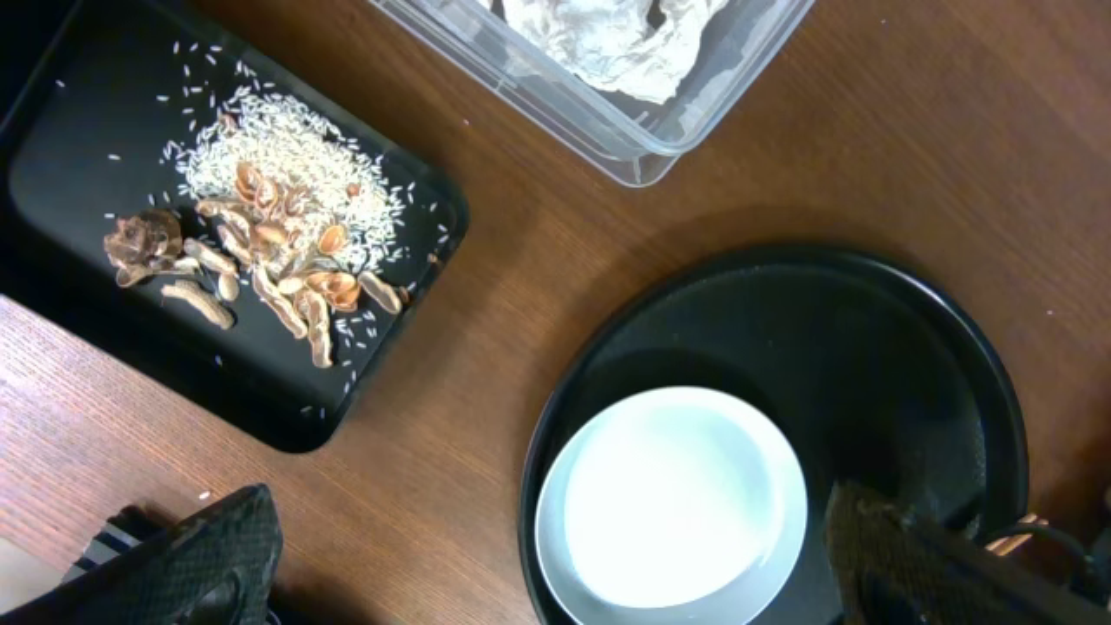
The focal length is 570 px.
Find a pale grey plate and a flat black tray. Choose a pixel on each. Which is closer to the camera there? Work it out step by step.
Pale grey plate: at (670, 509), depth ≈ 39.2 cm
Flat black tray: at (105, 105), depth ≈ 32.8 cm
Depths: 32.8 < 39.2
Closer to the camera: flat black tray
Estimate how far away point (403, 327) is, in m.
0.36
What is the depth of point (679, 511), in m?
0.39
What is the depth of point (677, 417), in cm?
38.1
